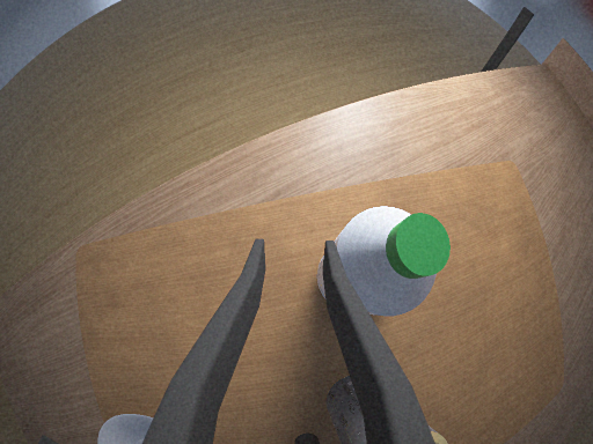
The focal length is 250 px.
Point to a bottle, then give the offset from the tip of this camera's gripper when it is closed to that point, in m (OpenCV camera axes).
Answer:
(404,252), offset (0.049, -0.003, -0.018)

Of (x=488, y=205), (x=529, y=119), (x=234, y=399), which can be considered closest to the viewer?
(x=234, y=399)

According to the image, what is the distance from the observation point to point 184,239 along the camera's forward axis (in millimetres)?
245

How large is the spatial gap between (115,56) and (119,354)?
2483 millimetres

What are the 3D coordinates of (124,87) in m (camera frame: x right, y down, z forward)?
(-1.226, -0.962, 1.347)

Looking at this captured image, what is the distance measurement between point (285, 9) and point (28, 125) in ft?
8.511

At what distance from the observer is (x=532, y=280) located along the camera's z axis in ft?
0.791

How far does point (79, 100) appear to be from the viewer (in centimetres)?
133.2

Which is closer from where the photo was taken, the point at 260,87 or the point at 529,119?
the point at 529,119

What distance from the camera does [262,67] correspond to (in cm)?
138.5

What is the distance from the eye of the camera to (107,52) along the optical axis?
5.000ft

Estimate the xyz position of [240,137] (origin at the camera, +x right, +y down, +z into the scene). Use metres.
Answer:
(-0.282, -0.428, 1.211)

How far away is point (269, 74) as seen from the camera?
136.4cm

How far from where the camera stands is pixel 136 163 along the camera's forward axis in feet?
3.786

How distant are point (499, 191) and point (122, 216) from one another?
19.49 inches

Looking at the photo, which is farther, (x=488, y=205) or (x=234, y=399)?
(x=488, y=205)

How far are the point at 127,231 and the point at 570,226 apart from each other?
69.3 centimetres

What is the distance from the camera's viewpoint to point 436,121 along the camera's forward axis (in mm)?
309
